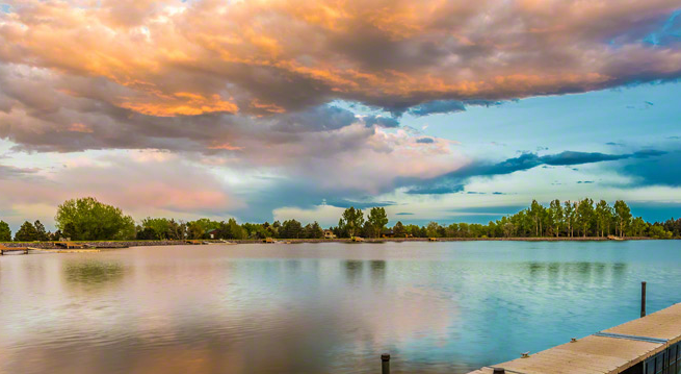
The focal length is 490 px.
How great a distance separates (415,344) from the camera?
17784 millimetres

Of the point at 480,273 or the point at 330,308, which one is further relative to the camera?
the point at 480,273

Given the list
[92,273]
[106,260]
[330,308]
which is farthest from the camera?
[106,260]

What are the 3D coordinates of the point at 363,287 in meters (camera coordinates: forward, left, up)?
(38.29, -1.90, -8.05)

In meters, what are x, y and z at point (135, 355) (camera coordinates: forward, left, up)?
(16.78, 6.96, -5.85)

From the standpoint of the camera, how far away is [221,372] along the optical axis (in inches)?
575

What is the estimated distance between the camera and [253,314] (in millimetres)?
25676

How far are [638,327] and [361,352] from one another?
9142 millimetres

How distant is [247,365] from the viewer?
50.5ft

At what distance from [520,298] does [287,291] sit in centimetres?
1641

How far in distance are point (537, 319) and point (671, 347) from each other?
797cm

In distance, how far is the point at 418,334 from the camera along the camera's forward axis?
765 inches

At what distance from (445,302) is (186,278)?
2702 centimetres

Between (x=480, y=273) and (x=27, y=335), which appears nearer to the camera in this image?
(x=27, y=335)

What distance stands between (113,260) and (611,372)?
75.5m

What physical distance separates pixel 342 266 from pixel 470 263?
17340 millimetres

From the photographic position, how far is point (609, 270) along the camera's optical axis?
49417 mm

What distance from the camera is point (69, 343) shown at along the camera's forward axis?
18.9 metres

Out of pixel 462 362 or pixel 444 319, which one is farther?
pixel 444 319

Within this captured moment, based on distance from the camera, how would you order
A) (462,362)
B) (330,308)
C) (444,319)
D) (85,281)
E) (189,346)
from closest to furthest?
(462,362) → (189,346) → (444,319) → (330,308) → (85,281)

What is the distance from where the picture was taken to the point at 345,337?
19.5m

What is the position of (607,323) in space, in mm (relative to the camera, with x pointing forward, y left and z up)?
(21375, -12144, -6249)

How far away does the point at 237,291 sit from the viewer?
36.2m
